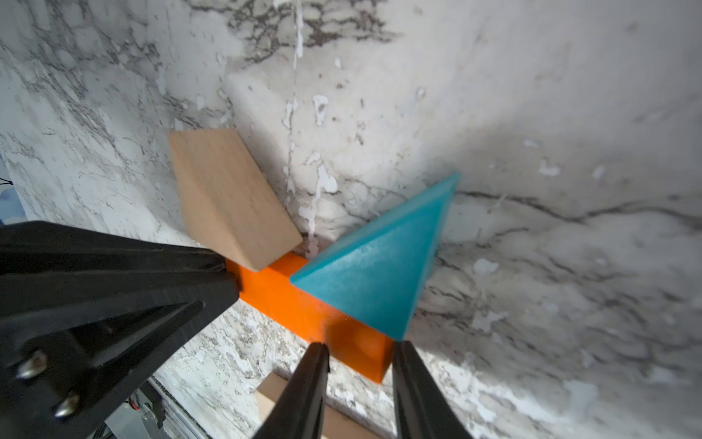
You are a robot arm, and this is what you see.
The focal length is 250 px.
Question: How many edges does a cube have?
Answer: Twelve edges.

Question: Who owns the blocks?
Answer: Can't tell from a photo.

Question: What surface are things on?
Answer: They are on a white and gray marble-patterned surface.

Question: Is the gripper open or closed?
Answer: The gripper is open, with a gap between its fingers.

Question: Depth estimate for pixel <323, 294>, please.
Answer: 2.9 inches

